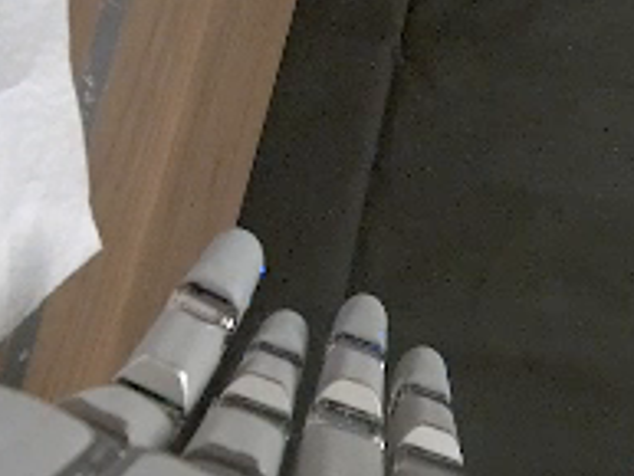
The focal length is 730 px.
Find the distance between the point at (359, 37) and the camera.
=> 0.527 meters
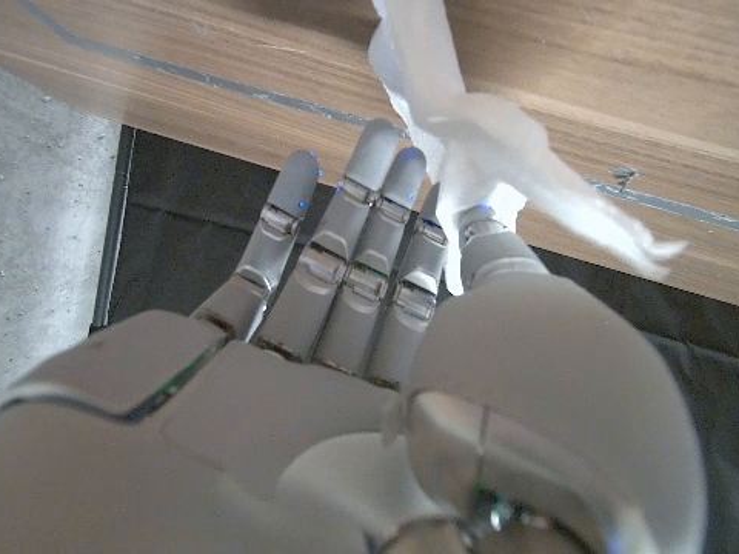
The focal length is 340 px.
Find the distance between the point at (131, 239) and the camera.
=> 0.555 meters
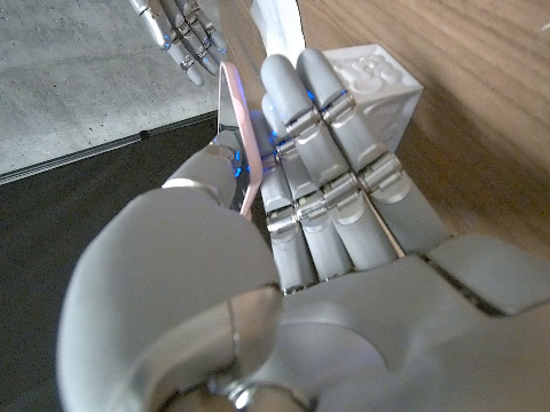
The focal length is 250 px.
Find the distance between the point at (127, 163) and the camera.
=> 0.814 meters
